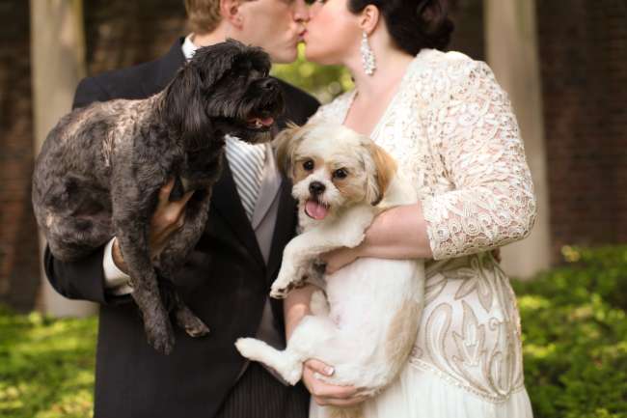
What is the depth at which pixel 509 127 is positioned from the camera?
2570 mm

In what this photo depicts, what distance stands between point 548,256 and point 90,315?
526cm

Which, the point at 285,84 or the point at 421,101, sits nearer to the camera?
the point at 421,101

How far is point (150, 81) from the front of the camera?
2928 mm

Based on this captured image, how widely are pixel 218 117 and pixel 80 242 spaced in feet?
2.37

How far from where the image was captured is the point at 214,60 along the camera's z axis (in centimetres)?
236

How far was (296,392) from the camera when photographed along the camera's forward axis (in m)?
2.96

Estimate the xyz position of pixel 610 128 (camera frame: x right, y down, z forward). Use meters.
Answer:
(4.19, -1.13, 10.55)

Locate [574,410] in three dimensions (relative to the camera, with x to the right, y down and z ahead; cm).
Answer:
(146, 113, 418)

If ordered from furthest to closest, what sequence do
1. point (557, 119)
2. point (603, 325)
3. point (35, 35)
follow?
1. point (557, 119)
2. point (35, 35)
3. point (603, 325)

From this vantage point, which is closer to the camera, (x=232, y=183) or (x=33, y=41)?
(x=232, y=183)

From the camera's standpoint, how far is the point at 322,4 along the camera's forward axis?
125 inches

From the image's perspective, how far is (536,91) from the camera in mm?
8195

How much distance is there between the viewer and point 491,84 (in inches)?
105

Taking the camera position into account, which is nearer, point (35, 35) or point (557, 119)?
point (35, 35)

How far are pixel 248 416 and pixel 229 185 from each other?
0.87m

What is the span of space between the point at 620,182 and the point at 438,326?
8.79 m

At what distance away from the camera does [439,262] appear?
276 cm

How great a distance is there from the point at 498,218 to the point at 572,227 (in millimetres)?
8622

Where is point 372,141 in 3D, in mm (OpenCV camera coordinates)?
(215, -244, 2699)

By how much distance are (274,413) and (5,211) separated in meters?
9.16

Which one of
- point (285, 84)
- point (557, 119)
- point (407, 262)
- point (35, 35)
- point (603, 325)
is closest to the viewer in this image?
point (407, 262)

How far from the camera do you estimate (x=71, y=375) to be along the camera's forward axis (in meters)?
5.80
